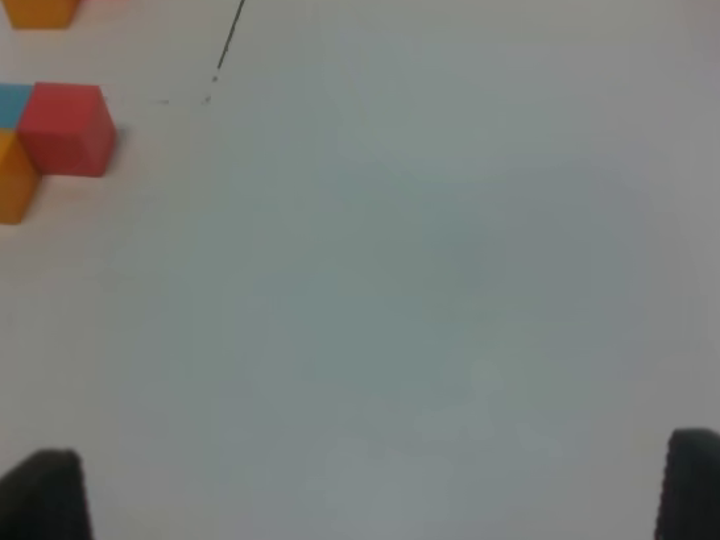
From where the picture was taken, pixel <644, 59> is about 551 millimeters away.
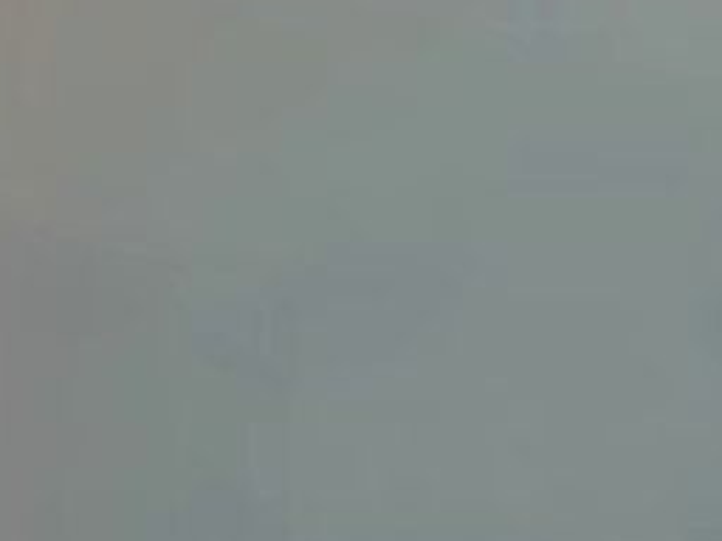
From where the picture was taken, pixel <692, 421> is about 341 millimeters away.
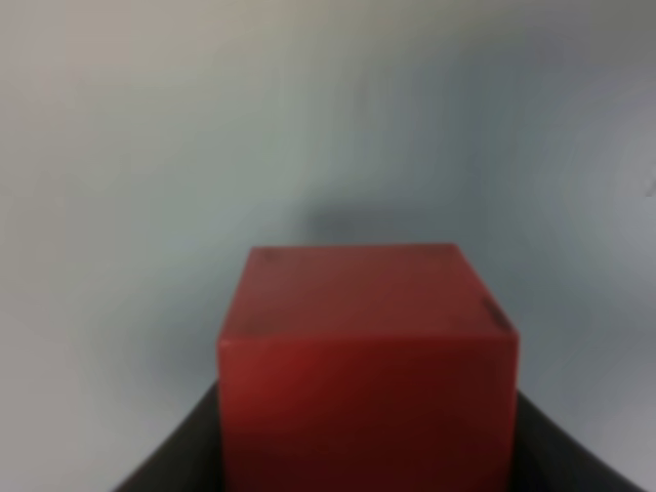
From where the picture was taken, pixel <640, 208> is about 157 millimeters away.
